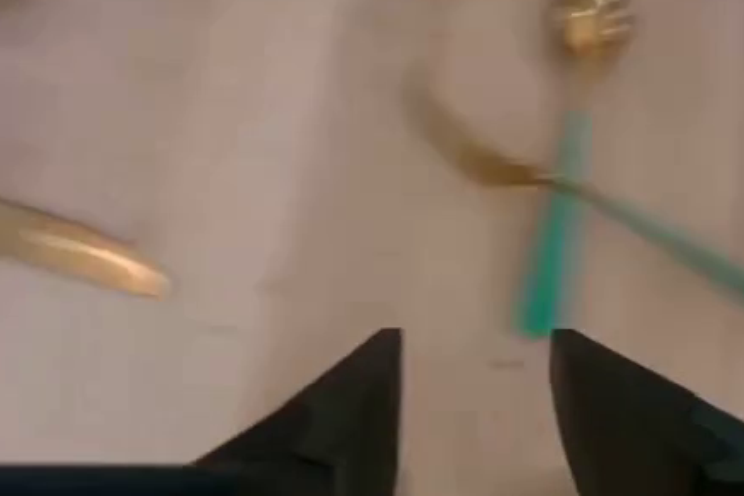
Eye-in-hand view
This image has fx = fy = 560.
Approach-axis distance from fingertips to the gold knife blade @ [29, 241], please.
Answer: 3.5 in
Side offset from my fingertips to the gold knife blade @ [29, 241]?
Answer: Left by 6.0 in
